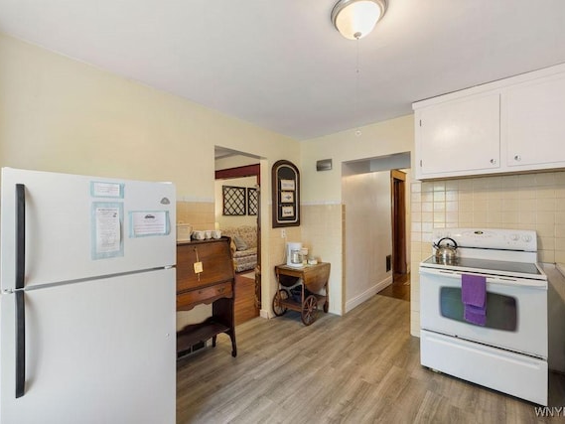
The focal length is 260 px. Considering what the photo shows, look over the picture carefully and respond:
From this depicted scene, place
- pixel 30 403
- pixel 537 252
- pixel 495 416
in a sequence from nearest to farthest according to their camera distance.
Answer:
1. pixel 30 403
2. pixel 495 416
3. pixel 537 252

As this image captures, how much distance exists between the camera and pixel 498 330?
1908 mm

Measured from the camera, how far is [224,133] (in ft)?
9.02

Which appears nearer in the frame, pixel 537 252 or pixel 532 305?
pixel 532 305

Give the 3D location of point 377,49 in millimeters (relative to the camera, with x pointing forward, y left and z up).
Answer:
(1690, -602, 1033)

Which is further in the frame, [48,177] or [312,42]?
[312,42]

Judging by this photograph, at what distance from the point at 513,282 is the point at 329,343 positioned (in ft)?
5.37

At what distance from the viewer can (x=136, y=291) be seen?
54.2 inches

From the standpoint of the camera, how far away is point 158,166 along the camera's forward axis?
2.18 meters

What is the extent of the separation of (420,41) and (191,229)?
2130mm

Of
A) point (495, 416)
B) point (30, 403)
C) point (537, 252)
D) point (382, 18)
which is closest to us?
point (30, 403)

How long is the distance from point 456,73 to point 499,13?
2.10ft

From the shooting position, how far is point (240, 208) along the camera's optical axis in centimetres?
656

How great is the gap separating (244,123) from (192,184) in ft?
3.30

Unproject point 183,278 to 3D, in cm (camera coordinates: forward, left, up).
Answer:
(204, 78, -52)

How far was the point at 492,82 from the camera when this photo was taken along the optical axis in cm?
215

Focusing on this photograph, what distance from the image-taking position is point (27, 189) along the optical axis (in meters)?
1.07

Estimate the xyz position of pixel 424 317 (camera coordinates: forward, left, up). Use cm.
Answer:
(221, -117, -87)

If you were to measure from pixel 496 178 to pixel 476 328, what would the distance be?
1336 millimetres

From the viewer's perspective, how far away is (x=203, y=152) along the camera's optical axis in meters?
2.53

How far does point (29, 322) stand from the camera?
1065 millimetres

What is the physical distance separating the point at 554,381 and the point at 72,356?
3204 mm

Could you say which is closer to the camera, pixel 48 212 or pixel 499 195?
pixel 48 212
